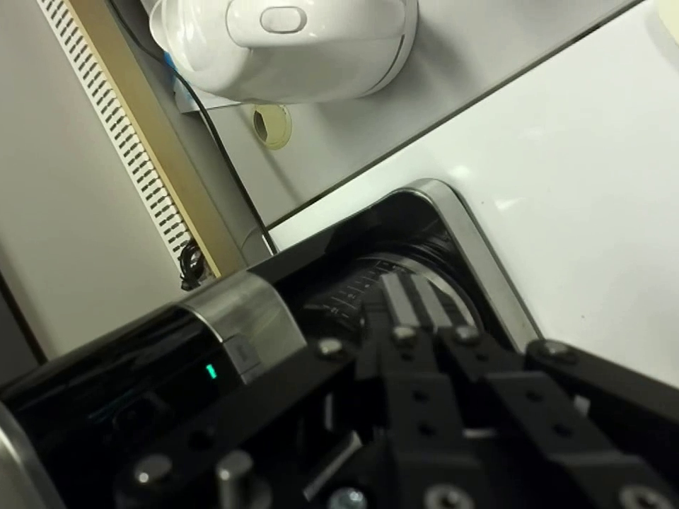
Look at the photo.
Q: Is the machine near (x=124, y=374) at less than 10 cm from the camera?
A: No
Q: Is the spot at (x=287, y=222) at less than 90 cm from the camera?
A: Yes
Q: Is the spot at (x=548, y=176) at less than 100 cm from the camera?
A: Yes
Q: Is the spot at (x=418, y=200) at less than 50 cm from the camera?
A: Yes
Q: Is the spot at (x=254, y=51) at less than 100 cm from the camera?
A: Yes
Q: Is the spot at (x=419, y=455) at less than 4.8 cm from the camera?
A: No
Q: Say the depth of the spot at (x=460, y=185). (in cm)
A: That's 43.5 cm.
